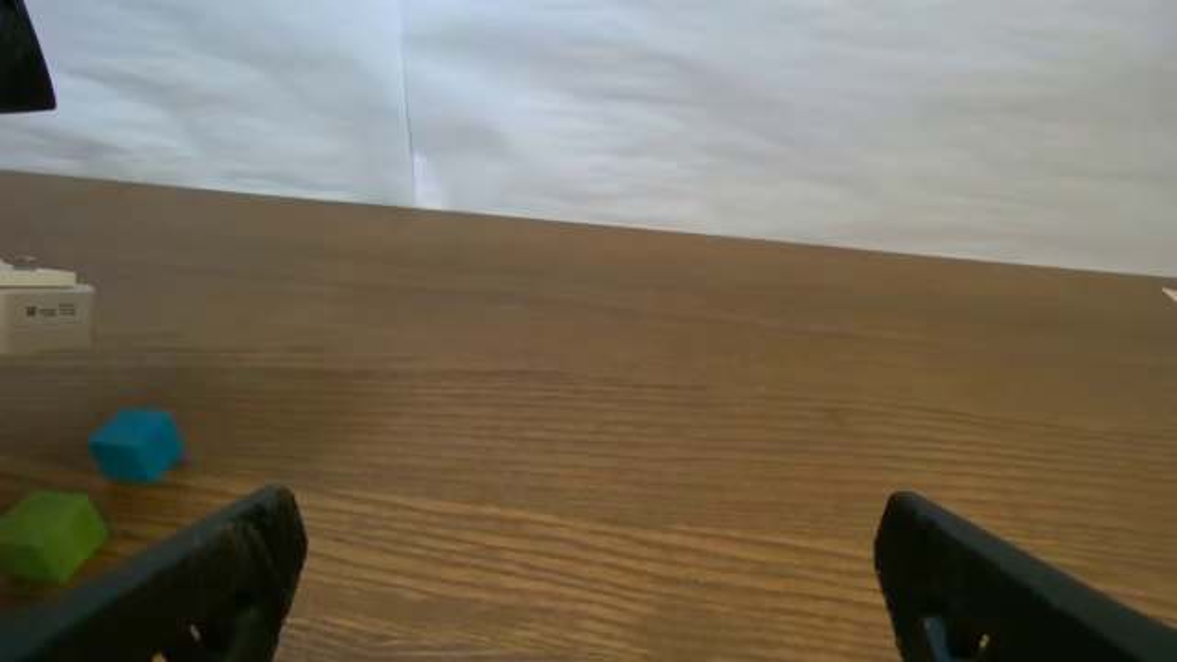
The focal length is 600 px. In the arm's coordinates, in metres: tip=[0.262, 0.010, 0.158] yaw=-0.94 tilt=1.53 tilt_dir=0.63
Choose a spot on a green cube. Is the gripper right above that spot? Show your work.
Green cube: pixel (50, 534)
Spot straight below the gripper: below the image
Offset right in the image ≈ -0.222 m
Offset up in the image ≈ 0.100 m
Image right, in the arm's axes = (cos(yaw), sin(yaw)) = (cos(-0.94), sin(-0.94)) = (0.590, -0.808)
Image up, in the arm's axes = (-sin(yaw), cos(yaw)) = (0.808, 0.590)
Move = offset right × image right + offset up × image up = -0.222 × (0.590, -0.808) + 0.100 × (0.808, 0.590) = (-0.050, 0.238) m
Goal = tip + move = (0.262, 0.010) + (-0.050, 0.238) = (0.212, 0.248) m
Distance to move = √((-0.050)² + 0.238²) = 0.243 m
Lined up (within 0.02 m)? 0.243 ≥ 0.02, so no
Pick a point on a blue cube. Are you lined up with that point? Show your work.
Blue cube: pixel (138, 444)
Spot straight below the gripper: below the image
Offset right in the image ≈ -0.220 m
Offset up in the image ≈ 0.155 m
Image right, in the arm's axes = (cos(yaw), sin(yaw)) = (cos(-0.94), sin(-0.94)) = (0.590, -0.808)
Image up, in the arm's axes = (-sin(yaw), cos(yaw)) = (0.808, 0.590)
Move = offset right × image right + offset up × image up = -0.220 × (0.590, -0.808) + 0.155 × (0.808, 0.590) = (-0.005, 0.269) m
Goal = tip + move = (0.262, 0.010) + (-0.005, 0.269) = (0.257, 0.279) m
Distance to move = √((-0.005)² + 0.269²) = 0.269 m
Lined up (within 0.02 m)? 0.269 ≥ 0.02, so no
